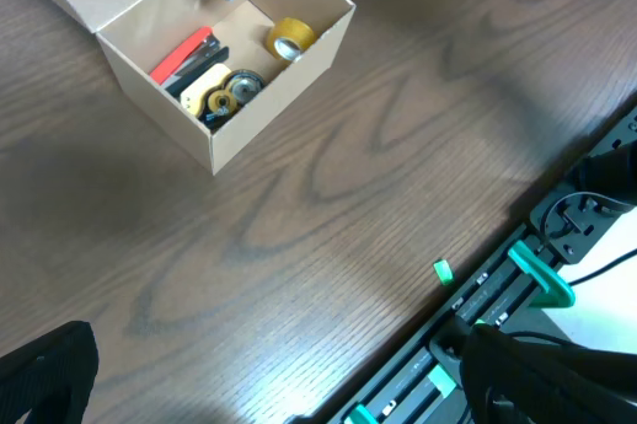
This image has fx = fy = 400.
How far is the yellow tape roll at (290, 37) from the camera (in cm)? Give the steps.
Actual size ≈ 4.7 cm
Opposite edges: (274, 54), (305, 23)
Apparent size = √((305 − 274)² + (54 − 23)²) = 44 px
Distance from the camera = focal length × actual size ÷ apparent size = 400 × 4.7 ÷ 44 = 42.7 cm
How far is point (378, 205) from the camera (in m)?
0.426
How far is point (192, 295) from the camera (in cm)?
38.1
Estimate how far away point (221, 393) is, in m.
0.361
